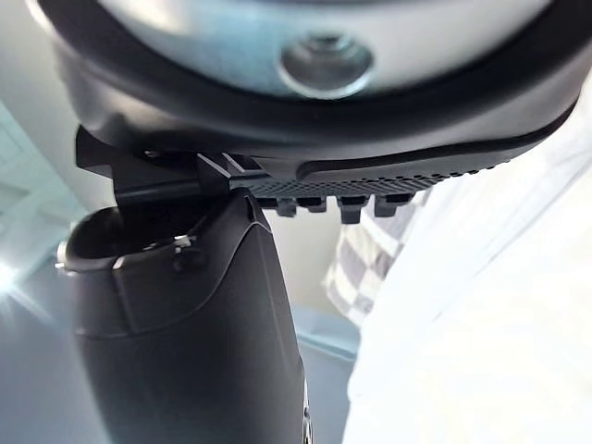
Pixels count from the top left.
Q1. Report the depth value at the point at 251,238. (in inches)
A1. 2.8 inches.

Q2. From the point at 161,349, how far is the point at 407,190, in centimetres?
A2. 7.9 centimetres.

